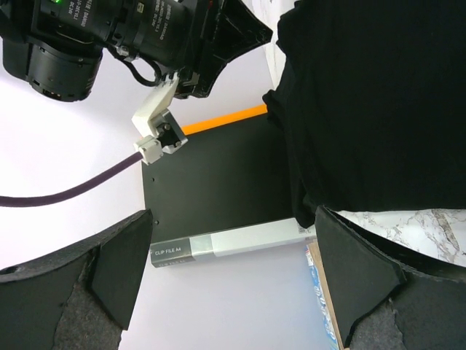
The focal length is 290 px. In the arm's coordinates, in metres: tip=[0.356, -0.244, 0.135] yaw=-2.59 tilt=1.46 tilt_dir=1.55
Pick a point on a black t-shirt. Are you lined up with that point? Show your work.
Black t-shirt: pixel (368, 102)
Spot straight below the gripper: (452, 167)
Offset right in the image ≈ -0.032 m
Offset up in the image ≈ -0.069 m (measured in the arm's xy plane; from this camera angle, the point appears above the landing spot)
Image right, in the arm's axes = (cos(yaw), sin(yaw)) = (cos(-2.59), sin(-2.59)) = (-0.852, -0.524)
Image up, in the arm's axes = (-sin(yaw), cos(yaw)) = (0.524, -0.852)
Move = offset right * image right + offset up * image up = -0.032 * (-0.852, -0.524) + (-0.069) * (0.524, -0.852) = (-0.009, 0.076) m
New position = tip + move = (0.356, -0.244) + (-0.009, 0.076) = (0.347, -0.168) m
Distance to move = sqrt((-0.009)^2 + 0.076^2) = 0.077 m
Lined up (within 0.02 m)? 0.077 >= 0.02, so no
